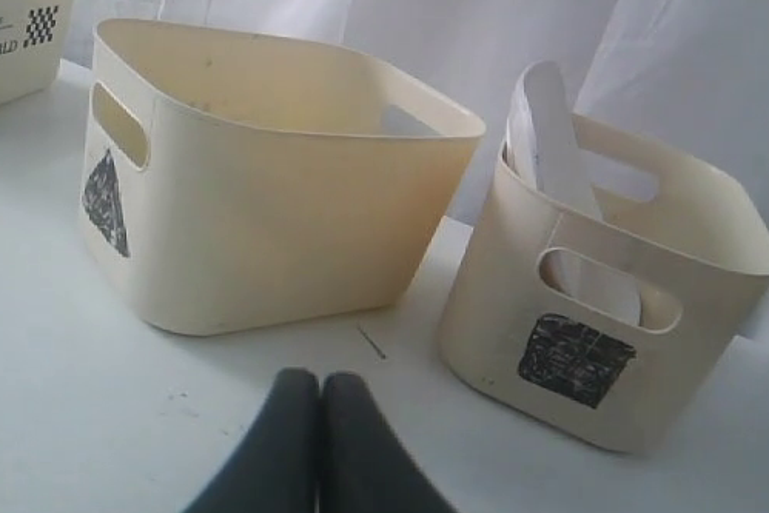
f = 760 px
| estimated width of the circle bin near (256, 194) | 0.25 m. |
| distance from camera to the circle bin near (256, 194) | 0.43 m. |
